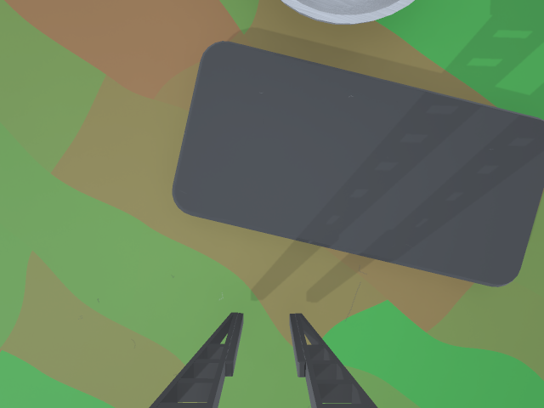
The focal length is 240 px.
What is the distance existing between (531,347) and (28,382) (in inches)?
8.94

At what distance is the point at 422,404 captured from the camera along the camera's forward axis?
0.110 metres

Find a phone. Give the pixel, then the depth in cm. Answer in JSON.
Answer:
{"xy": [360, 164], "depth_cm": 9.7}

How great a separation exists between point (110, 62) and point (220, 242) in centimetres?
9.0

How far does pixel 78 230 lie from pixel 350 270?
0.121m

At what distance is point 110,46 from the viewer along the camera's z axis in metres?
0.103

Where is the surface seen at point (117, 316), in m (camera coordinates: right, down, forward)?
(-0.069, 0.050, 0.108)

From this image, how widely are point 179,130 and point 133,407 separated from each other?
0.126 metres

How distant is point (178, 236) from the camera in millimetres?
107

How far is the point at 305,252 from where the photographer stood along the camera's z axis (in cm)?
10.7

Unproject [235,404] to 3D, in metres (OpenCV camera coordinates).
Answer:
(-0.016, 0.091, 0.110)

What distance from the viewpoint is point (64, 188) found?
0.106 meters

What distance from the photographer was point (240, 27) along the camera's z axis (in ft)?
0.338

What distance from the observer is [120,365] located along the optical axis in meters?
0.109

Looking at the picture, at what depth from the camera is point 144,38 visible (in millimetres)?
103
